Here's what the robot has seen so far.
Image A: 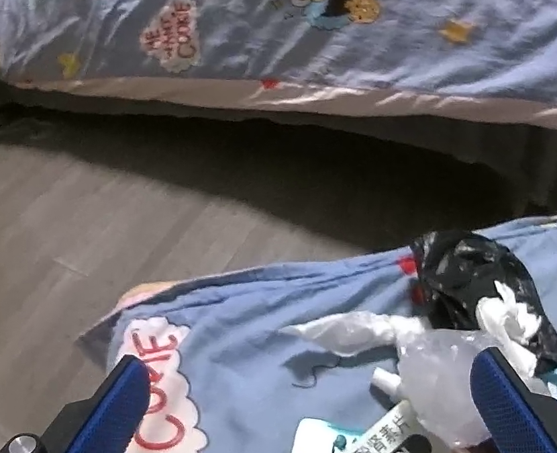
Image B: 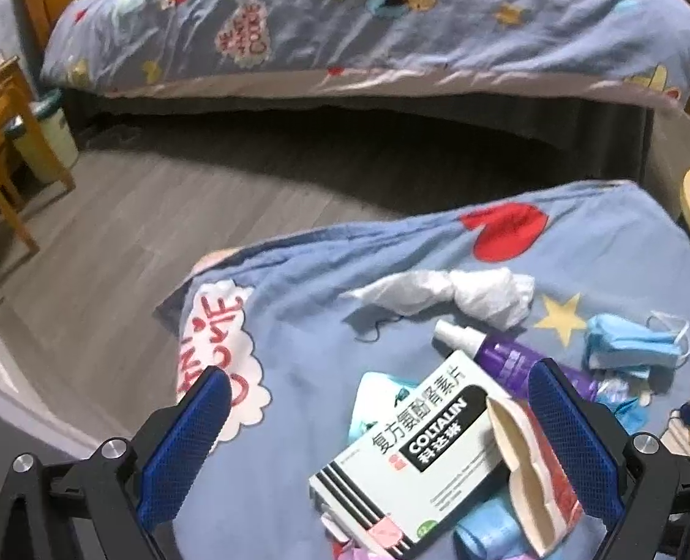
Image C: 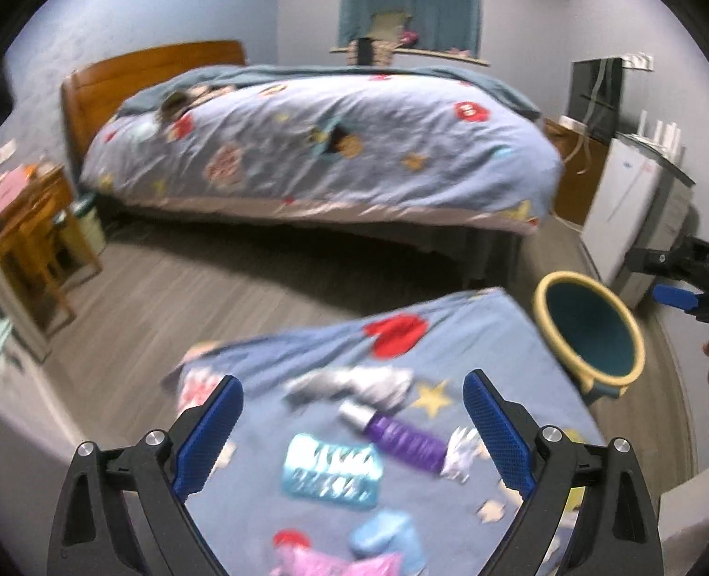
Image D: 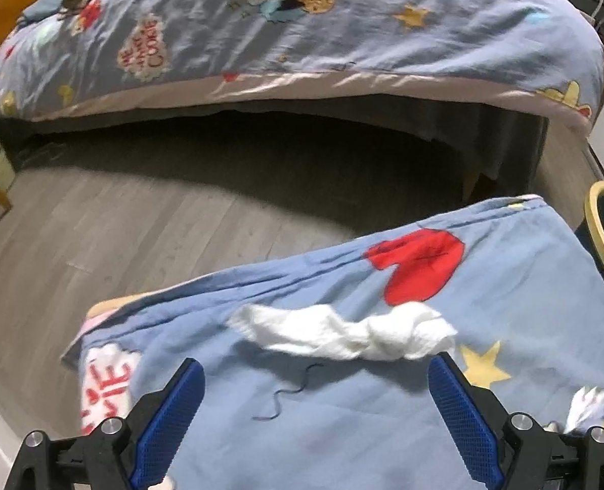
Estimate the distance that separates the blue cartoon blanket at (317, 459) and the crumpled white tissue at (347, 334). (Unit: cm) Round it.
~9 centimetres

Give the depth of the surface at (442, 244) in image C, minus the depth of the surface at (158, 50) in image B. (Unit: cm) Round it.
-12 centimetres

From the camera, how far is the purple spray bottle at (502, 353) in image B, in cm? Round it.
~24 centimetres

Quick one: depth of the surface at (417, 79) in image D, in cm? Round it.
~36 centimetres

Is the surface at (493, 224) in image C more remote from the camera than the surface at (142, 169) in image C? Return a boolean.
false

